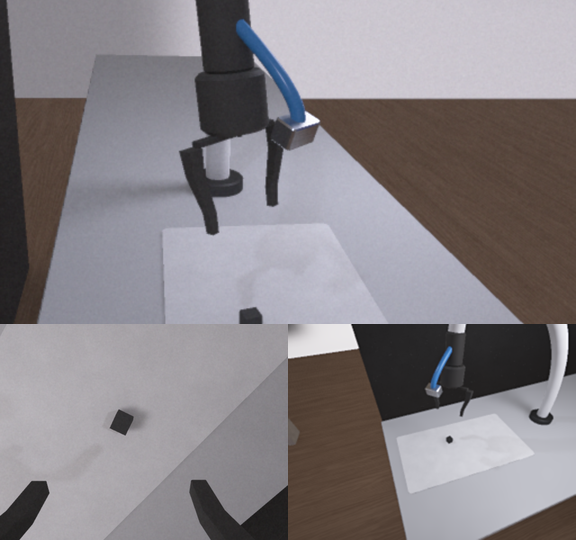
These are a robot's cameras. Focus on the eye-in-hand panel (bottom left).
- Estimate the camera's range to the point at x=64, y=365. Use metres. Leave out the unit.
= 0.224
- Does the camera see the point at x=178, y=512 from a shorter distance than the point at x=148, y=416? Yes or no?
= no
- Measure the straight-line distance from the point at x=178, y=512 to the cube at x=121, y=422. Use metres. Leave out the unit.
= 0.159
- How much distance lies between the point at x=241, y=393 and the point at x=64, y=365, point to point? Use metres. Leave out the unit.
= 0.204
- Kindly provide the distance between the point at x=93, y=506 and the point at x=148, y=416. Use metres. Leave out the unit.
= 0.152
